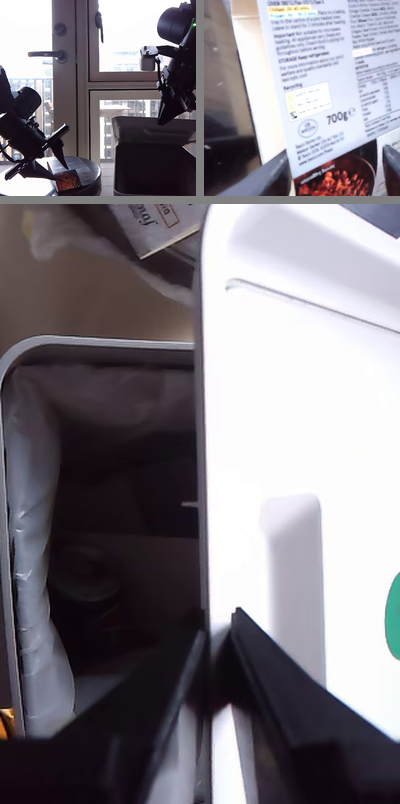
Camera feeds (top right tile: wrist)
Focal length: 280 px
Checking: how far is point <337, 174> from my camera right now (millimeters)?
About 129 millimeters.
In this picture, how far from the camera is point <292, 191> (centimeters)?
Maybe 11.8 centimeters.
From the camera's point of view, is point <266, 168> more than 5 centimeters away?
yes
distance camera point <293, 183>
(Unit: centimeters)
11.7 centimeters from the camera.
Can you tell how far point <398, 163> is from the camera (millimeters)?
Roughly 106 millimeters from the viewpoint.
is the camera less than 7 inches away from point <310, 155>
yes
